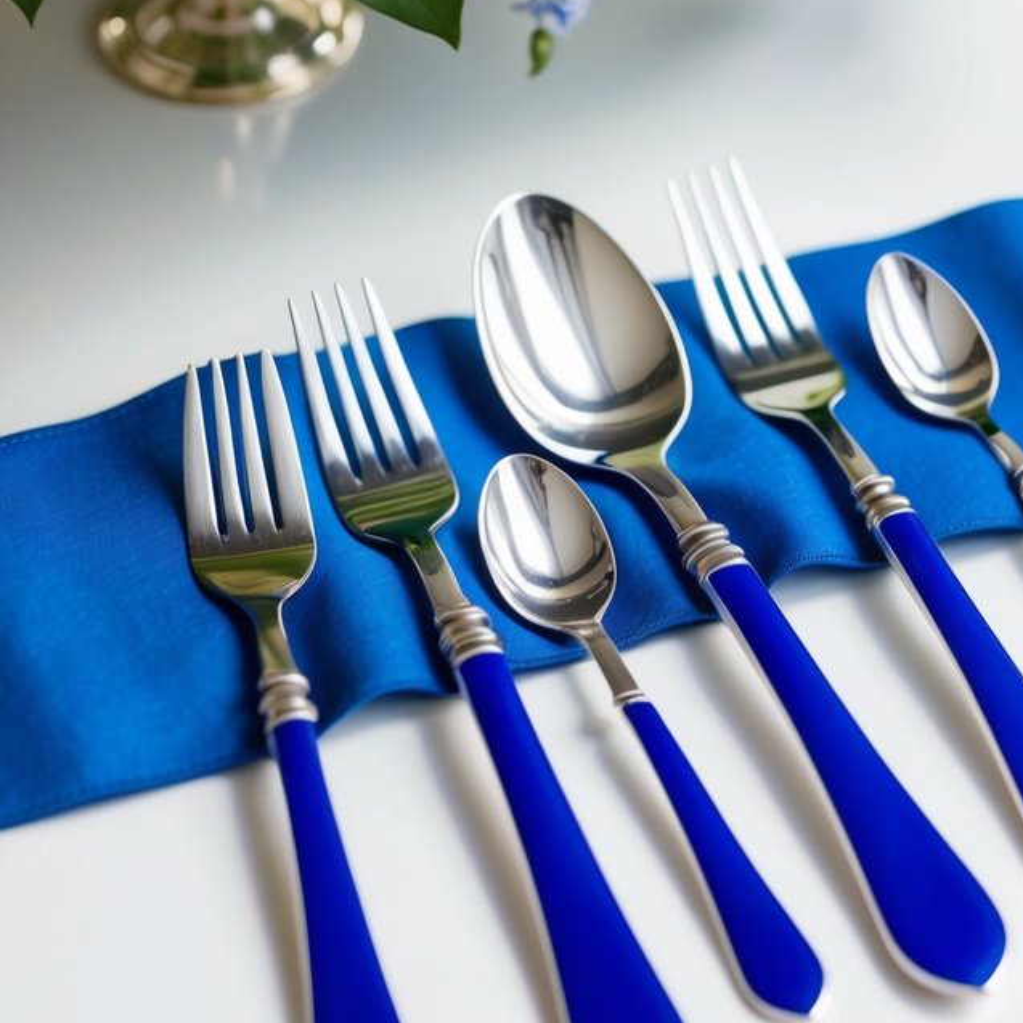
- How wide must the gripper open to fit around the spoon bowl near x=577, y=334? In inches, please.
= 1.7
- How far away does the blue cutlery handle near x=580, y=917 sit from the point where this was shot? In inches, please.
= 21.2
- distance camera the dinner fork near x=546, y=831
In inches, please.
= 21.7
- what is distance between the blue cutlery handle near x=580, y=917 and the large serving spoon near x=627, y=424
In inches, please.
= 5.5
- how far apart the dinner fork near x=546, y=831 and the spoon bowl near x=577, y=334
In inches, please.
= 5.8
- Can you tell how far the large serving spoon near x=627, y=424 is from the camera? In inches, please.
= 25.5
